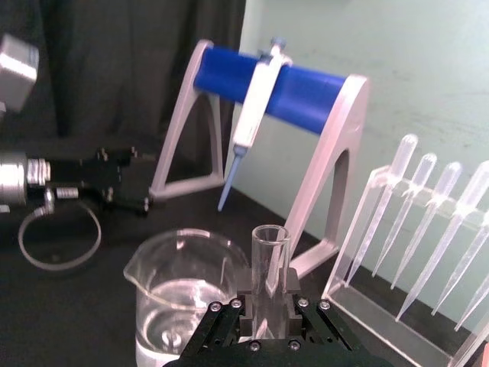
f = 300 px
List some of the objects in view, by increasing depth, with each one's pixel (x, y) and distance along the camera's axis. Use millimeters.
1. plastic transfer pipette: [478, 184], 271 mm
2. plastic transfer pipette: [477, 245], 281 mm
3. plastic transfer pipette: [449, 177], 285 mm
4. glass beaker: [176, 274], 289 mm
5. white micropipette: [422, 172], 304 mm
6. plastic transfer pipette: [405, 151], 309 mm
7. blue and white pipette stand: [332, 108], 333 mm
8. plastic transfer pipette: [267, 69], 368 mm
9. clear acrylic rack: [361, 284], 442 mm

